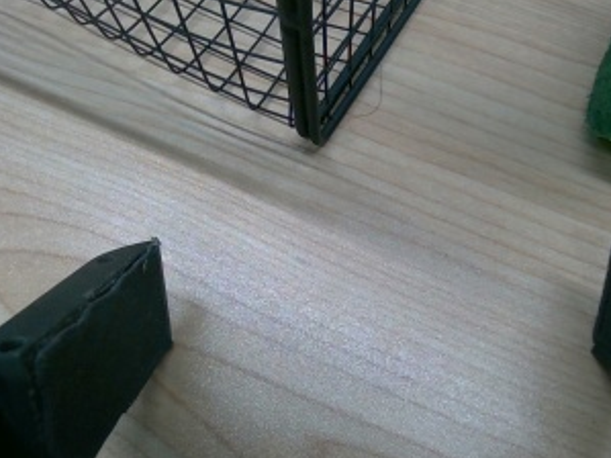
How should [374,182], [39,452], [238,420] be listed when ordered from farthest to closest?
[374,182] > [238,420] > [39,452]

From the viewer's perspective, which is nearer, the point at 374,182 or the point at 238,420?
the point at 238,420

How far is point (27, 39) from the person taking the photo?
0.146 meters

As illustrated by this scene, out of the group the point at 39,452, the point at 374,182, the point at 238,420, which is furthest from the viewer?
the point at 374,182

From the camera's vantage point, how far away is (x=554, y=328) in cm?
9.2

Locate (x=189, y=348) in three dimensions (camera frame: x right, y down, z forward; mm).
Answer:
(-25, 26, 98)

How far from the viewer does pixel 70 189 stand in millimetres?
119

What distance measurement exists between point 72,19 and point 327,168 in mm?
101

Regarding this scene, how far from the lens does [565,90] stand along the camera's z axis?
12.1 centimetres

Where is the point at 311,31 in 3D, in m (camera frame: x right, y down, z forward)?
(0.001, -0.037, 0.083)

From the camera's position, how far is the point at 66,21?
0.487 ft

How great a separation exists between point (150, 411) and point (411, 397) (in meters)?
0.053

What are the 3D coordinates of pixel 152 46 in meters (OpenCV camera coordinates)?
(-0.045, -0.055, 0.136)

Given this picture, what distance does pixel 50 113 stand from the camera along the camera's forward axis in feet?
0.430

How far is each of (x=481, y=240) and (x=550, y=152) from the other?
34 mm

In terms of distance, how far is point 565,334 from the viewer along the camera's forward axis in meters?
0.092

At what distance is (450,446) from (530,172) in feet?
0.227

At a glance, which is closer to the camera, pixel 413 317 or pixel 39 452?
pixel 39 452

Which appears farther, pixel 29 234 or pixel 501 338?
pixel 29 234

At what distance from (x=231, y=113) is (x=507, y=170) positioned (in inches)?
2.99

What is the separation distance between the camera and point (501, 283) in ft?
0.321

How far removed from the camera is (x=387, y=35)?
0.133 meters

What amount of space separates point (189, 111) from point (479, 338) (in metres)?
0.096
